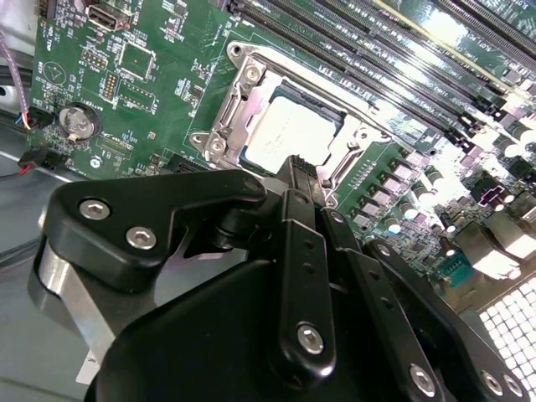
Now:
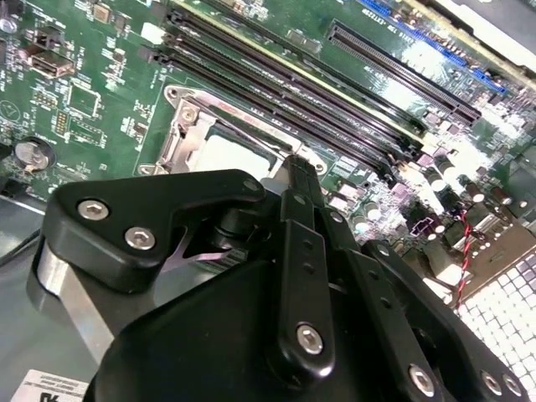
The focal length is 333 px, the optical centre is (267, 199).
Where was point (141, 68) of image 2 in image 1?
[204, 22]
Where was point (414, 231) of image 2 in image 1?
[482, 201]
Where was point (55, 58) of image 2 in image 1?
[111, 11]
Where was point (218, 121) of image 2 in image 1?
[283, 82]
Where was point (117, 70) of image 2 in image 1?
[177, 25]
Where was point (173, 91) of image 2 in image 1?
[237, 49]
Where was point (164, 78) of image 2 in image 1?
[228, 33]
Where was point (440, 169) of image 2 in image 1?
[515, 134]
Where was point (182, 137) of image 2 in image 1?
[244, 100]
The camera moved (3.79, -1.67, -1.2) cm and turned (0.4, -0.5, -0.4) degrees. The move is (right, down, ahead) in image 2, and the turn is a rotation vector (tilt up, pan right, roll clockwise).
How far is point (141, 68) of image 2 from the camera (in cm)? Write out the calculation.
Match in image 1: (204, 22)
Lens distortion: small
Corrected for the turn = (204, 22) rotated by (-0.4, 0.5, 0.4) degrees = (208, 25)
Parallax in x = 208 − 141 = 67 px
Pixels from centre = 208 − 267 = -59 px
Depth = (focal length × move right − pixels from centre × move ahead) / parallax = (333 × 3.79 − (-59) × (-1.2)) / 67 = (1262.07 − 70.8) / 67 = 1191.27 / 67 = 17.8 cm
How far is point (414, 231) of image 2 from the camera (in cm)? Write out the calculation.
Match in image 1: (482, 201)
Lens distortion: small
Corrected for the turn = (482, 201) rotated by (-0.4, 0.5, 0.4) degrees = (486, 205)
Parallax in x = 486 − 414 = 72 px
Pixels from centre = 486 − 267 = 219 px
Depth = (focal length × move right − pixels from centre × move ahead) / parallax = (333 × 3.79 − 219 × (-1.2)) / 72 = (1262.07 − (-262.8)) / 72 = 1524.87 / 72 = 21.2 cm
